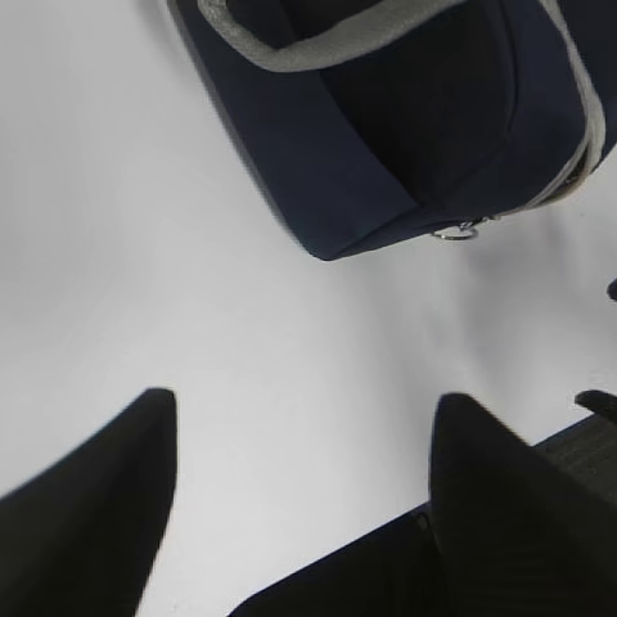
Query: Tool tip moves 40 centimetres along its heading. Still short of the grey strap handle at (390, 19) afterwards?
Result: no
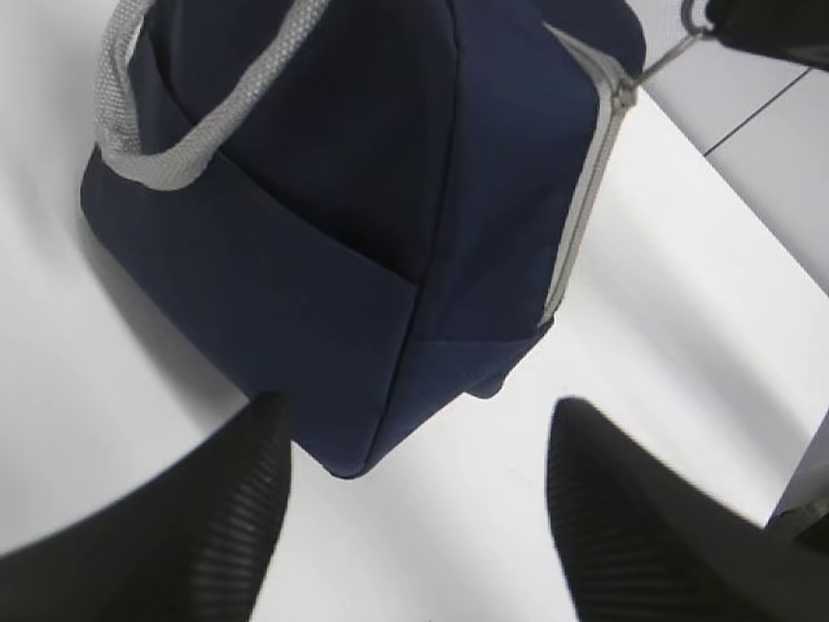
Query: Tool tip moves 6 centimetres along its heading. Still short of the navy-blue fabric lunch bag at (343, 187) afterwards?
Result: yes
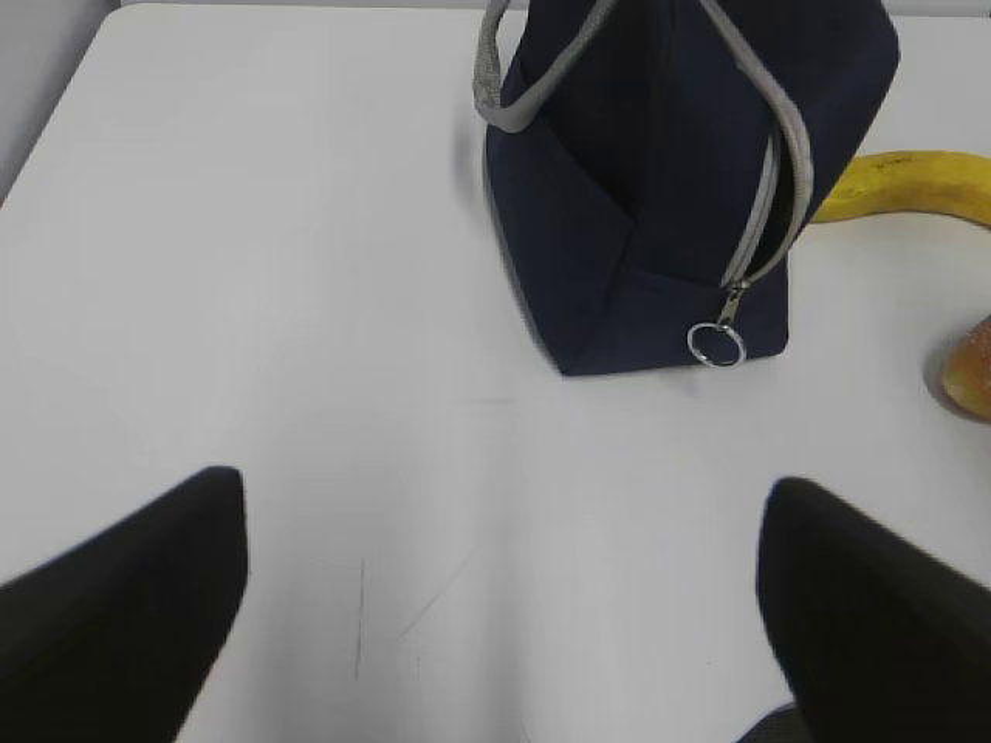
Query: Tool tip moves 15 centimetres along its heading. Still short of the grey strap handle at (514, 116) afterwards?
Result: yes
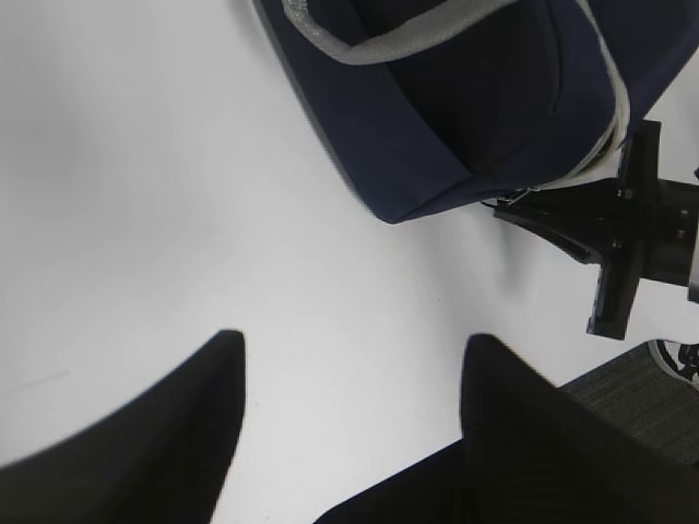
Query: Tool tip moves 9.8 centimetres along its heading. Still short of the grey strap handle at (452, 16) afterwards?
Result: yes
